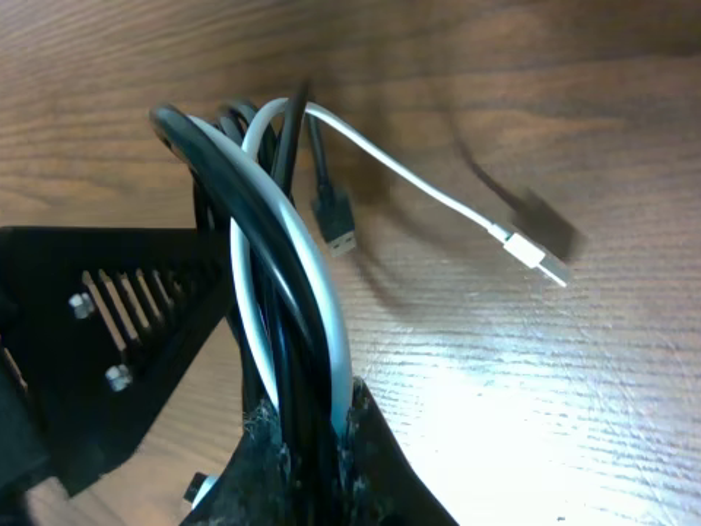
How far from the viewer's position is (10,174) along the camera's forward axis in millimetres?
367

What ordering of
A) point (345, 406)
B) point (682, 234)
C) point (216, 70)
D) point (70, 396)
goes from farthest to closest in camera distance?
point (216, 70), point (682, 234), point (70, 396), point (345, 406)

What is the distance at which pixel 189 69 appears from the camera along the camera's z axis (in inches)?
10.69

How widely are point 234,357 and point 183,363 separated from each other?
0.149 m

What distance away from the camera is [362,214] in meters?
0.233

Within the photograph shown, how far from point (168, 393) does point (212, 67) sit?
0.669 ft

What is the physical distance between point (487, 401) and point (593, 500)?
0.176ft

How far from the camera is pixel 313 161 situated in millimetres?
235

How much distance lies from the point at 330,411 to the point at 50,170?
0.363m

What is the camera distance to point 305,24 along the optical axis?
0.235 m

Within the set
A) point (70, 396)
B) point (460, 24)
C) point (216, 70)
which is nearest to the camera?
point (70, 396)

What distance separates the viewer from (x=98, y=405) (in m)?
0.108

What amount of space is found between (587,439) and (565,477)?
0.064ft

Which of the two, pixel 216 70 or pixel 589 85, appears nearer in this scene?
pixel 589 85

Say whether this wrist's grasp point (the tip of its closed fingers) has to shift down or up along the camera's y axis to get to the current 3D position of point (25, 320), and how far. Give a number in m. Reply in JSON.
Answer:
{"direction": "up", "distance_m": 0.022}

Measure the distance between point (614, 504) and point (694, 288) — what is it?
0.296 ft

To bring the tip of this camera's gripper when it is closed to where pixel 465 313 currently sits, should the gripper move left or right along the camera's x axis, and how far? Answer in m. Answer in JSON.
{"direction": "right", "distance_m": 0.060}

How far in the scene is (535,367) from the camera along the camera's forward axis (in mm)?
205

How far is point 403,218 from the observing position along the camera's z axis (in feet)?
0.735

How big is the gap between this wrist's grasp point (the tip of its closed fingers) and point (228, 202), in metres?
0.049

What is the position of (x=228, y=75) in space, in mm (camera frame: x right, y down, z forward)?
(-69, -105, 259)

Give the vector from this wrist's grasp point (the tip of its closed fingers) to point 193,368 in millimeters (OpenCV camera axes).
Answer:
(-91, 33, 199)

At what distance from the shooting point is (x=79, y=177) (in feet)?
1.072

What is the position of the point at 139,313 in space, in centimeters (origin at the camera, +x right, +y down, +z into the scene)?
(-6.0, 1.4, 13.0)

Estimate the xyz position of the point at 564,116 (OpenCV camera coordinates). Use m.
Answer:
(0.082, -0.057, 0.192)

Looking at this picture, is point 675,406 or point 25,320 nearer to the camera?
point 25,320

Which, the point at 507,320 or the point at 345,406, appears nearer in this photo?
the point at 345,406
